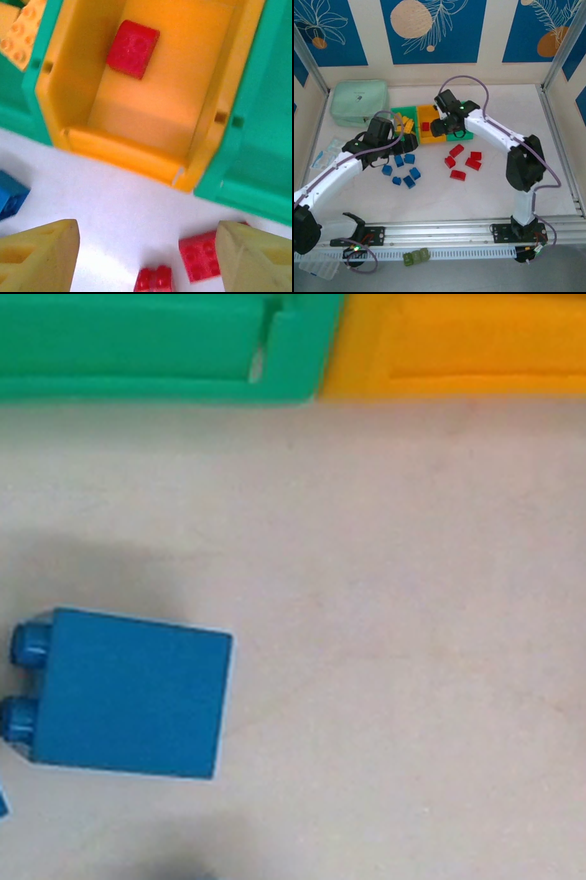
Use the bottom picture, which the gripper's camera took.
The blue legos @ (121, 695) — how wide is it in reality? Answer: 39 mm
